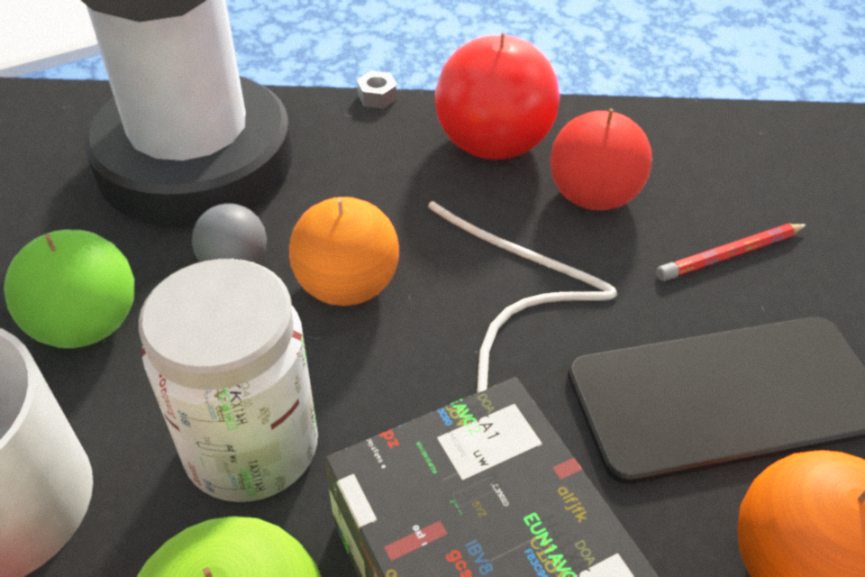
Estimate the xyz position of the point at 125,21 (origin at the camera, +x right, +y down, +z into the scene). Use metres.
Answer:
(-0.166, -0.144, 0.450)

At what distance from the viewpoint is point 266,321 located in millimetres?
340

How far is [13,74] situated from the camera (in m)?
1.256

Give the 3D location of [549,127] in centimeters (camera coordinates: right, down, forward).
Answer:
(7.8, -10.7, 55.3)

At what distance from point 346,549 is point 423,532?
73mm

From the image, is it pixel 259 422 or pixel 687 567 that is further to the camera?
pixel 687 567

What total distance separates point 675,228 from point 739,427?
0.512ft

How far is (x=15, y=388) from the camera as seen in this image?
0.398m

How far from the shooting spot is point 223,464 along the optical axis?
371 millimetres

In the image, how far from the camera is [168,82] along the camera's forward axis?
47.9 centimetres

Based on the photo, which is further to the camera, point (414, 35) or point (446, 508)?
point (414, 35)

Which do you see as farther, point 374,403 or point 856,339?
point 856,339

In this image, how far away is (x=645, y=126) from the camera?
1.998 feet

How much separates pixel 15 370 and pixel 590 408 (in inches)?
11.03

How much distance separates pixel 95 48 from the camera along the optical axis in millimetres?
1296

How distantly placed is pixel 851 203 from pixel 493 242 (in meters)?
0.247

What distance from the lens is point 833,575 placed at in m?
0.325
